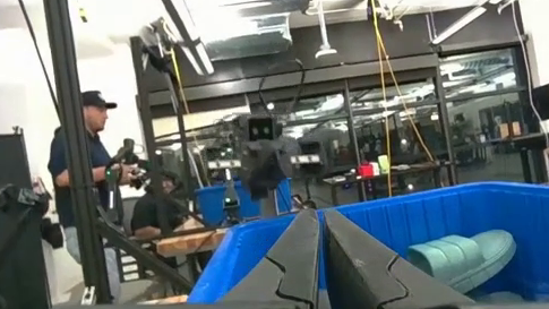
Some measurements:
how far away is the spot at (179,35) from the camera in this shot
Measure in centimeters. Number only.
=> 328.9
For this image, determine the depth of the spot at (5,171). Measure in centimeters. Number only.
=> 317.6
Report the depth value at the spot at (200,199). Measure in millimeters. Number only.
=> 2154
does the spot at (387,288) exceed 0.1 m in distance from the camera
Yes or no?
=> No
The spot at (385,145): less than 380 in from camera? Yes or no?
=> Yes
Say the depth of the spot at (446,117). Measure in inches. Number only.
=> 196.1
